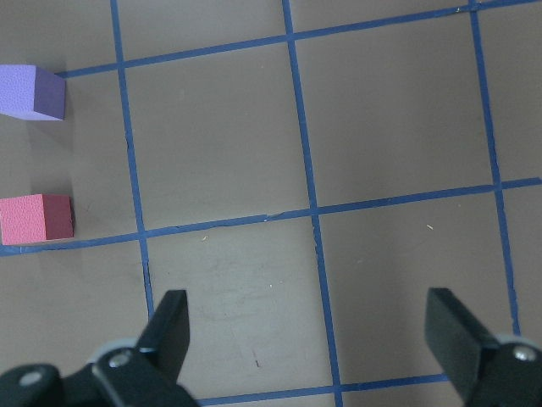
Depth reading at the point at (x=249, y=78), in centimeters? Answer in JSON. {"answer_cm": 53.9}
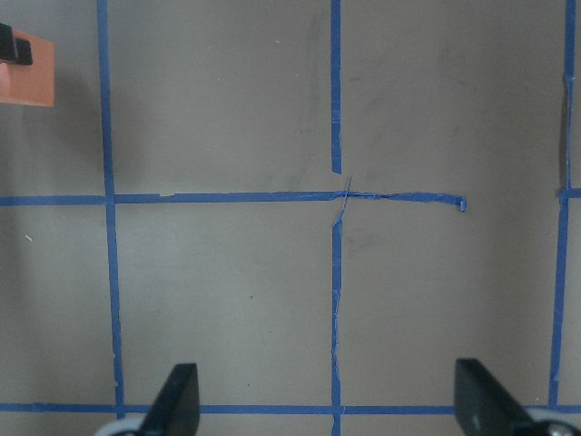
Depth reading at the point at (x=295, y=348), in centimeters? Answer in JSON. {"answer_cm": 46.6}
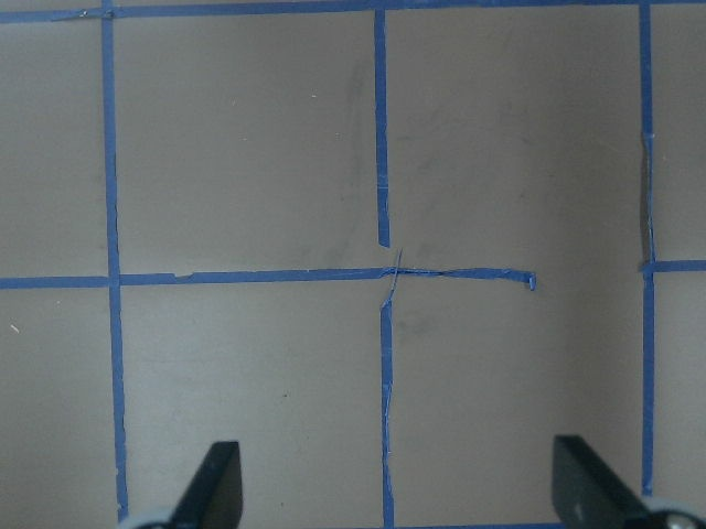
Depth reading at the point at (x=138, y=225), in centimeters? Answer in JSON. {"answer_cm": 46.0}
